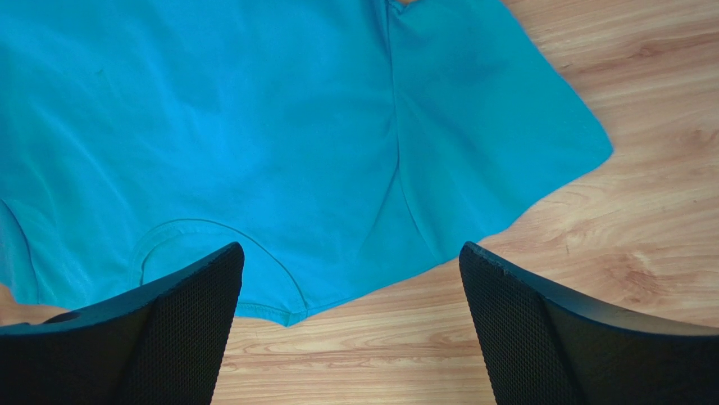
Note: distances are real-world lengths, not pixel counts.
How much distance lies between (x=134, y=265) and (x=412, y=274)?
10.31 inches

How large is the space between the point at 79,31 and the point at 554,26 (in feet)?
1.11

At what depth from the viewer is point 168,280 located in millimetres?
102

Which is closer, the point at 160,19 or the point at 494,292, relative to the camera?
the point at 494,292

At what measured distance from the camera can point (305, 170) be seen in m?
0.27

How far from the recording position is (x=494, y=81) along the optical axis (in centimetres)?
22.4

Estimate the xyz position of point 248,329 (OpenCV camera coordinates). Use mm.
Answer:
(-98, 118, 333)

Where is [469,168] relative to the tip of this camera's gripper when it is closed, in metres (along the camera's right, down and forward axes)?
(0.077, -0.039, 0.094)

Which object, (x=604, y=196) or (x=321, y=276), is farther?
(x=321, y=276)

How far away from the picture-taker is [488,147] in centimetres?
23.6

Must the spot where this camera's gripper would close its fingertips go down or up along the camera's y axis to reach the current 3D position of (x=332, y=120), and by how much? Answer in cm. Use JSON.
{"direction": "up", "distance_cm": 7.4}

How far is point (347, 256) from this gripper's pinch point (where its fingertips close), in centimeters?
13.8

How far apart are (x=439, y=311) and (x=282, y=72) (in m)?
0.21

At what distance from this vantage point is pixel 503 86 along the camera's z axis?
0.22 m

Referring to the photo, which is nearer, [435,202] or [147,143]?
[435,202]

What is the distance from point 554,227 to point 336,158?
0.16 metres

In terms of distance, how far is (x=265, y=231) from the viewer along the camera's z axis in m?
0.29

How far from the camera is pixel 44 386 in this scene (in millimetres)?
57

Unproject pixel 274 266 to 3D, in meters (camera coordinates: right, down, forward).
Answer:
(-0.068, 0.054, 0.304)

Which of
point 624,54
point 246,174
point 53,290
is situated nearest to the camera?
point 624,54

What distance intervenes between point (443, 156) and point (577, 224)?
0.10 meters

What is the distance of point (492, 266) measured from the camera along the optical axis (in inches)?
4.49

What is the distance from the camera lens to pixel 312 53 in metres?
0.24

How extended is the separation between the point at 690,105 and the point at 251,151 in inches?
11.04

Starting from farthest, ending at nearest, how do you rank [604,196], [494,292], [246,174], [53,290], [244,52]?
[53,290], [246,174], [244,52], [604,196], [494,292]

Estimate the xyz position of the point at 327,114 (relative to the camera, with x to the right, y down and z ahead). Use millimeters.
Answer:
(-19, -61, 254)

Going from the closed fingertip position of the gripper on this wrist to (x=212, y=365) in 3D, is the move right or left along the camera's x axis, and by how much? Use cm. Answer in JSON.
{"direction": "left", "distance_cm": 4.5}
